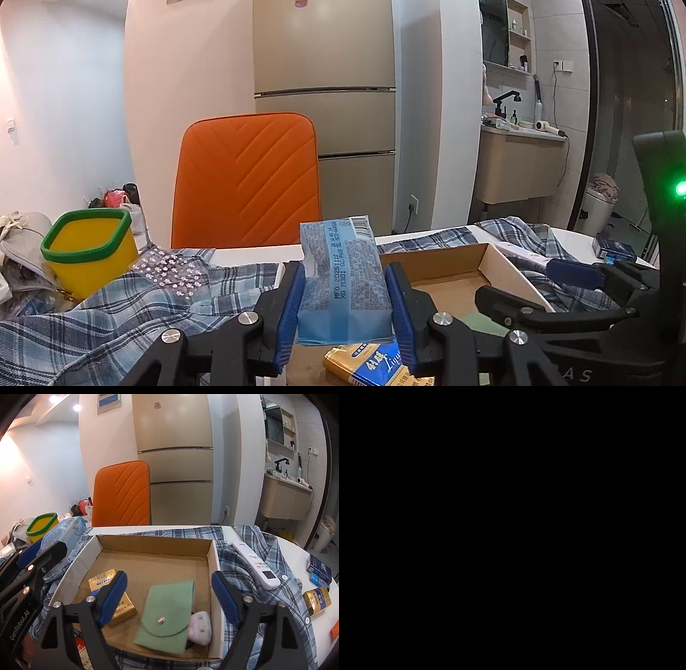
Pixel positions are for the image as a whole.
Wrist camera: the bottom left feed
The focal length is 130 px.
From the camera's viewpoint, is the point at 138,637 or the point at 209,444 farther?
the point at 209,444

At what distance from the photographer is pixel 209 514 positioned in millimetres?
981

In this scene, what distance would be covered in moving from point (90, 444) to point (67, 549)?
170.5 centimetres

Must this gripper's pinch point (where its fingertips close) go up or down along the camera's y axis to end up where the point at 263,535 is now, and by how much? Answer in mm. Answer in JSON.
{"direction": "up", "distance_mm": 41}

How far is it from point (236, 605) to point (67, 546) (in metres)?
0.162

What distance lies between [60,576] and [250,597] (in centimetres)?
32.2

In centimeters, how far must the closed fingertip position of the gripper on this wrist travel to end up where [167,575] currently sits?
8.7

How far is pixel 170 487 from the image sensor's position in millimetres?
884

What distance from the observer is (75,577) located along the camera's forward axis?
0.608ft

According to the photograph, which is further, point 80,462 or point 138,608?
point 80,462

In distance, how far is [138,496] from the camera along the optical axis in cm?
46.4

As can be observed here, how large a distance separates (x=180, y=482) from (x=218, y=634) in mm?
897

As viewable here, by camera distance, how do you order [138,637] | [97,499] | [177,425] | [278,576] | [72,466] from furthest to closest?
[72,466], [177,425], [97,499], [278,576], [138,637]

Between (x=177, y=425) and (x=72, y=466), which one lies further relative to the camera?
(x=72, y=466)

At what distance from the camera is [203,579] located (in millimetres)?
199

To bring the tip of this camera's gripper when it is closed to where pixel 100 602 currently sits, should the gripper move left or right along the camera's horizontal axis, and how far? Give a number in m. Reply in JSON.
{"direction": "left", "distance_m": 0.045}

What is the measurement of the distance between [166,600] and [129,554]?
0.133m

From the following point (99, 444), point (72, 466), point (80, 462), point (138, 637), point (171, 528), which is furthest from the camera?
point (80, 462)

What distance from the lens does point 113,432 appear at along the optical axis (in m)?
0.990

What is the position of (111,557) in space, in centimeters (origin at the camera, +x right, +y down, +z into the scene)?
(-12.0, 4.2, 25.0)

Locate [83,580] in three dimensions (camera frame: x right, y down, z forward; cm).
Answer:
(-16.7, 8.3, 20.2)

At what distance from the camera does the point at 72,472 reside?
2.084 meters

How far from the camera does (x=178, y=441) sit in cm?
68.3

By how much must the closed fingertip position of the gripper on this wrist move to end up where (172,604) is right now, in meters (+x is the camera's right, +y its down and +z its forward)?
(0.002, 0.048, 0.018)

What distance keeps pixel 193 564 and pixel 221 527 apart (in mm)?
163

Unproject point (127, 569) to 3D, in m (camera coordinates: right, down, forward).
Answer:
(-0.076, 0.059, 0.225)

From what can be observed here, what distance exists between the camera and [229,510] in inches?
45.80
